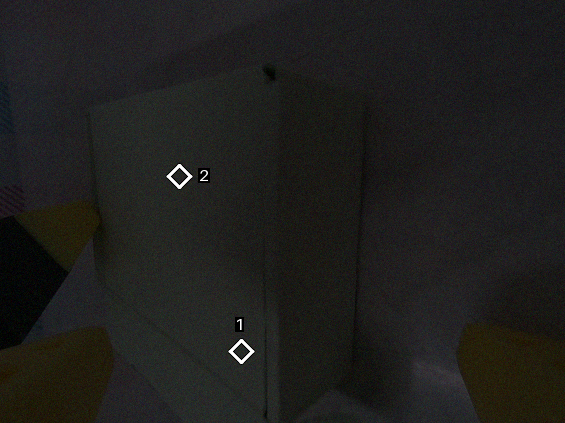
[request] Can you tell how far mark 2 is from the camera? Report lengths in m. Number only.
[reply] 0.123
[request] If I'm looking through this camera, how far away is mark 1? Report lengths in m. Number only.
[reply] 0.109
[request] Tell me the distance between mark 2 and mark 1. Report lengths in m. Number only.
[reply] 0.063
